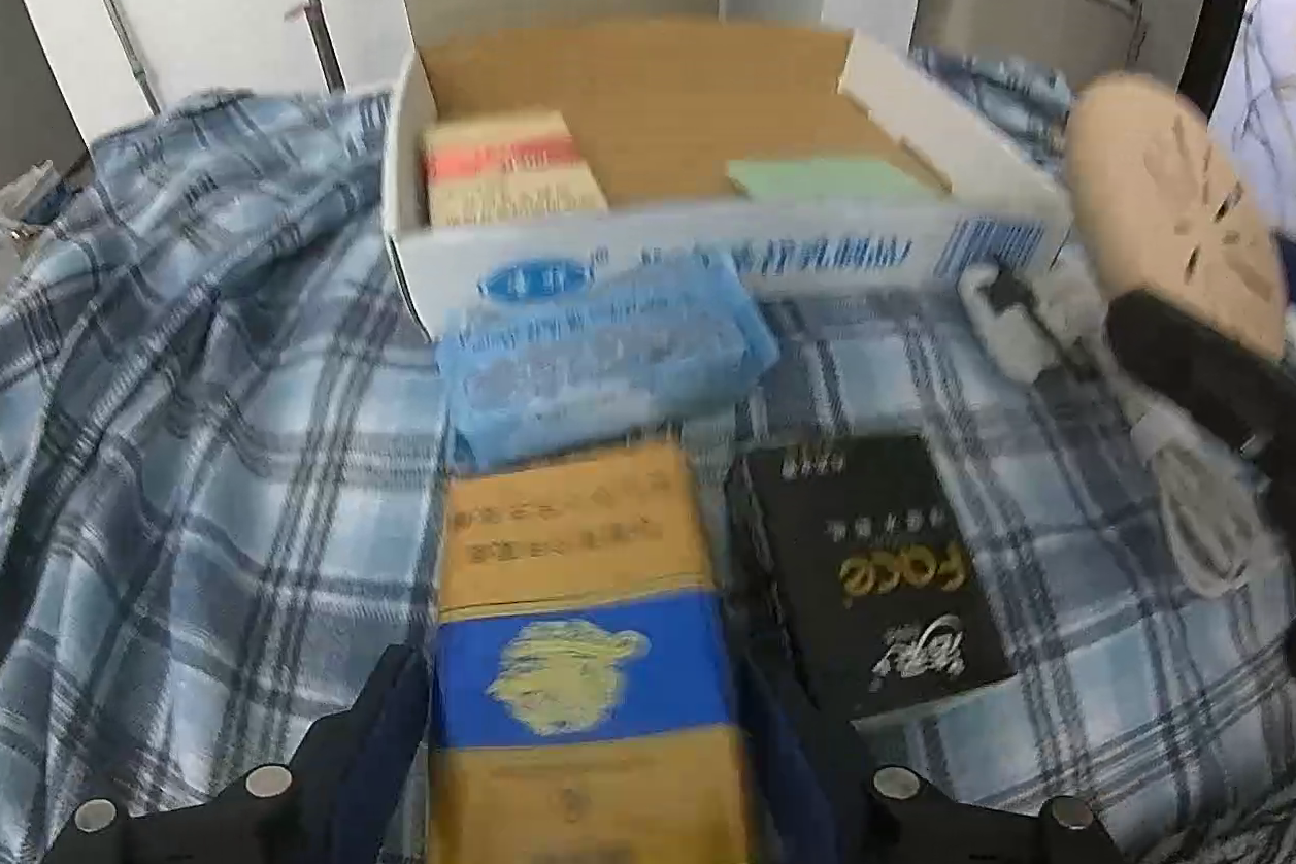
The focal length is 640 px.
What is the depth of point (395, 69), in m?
1.222
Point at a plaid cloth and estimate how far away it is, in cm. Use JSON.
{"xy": [142, 534], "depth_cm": 15.1}
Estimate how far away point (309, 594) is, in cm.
14.5
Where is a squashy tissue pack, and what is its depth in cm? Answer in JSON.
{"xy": [674, 338], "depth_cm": 14.4}
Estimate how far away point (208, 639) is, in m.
0.126
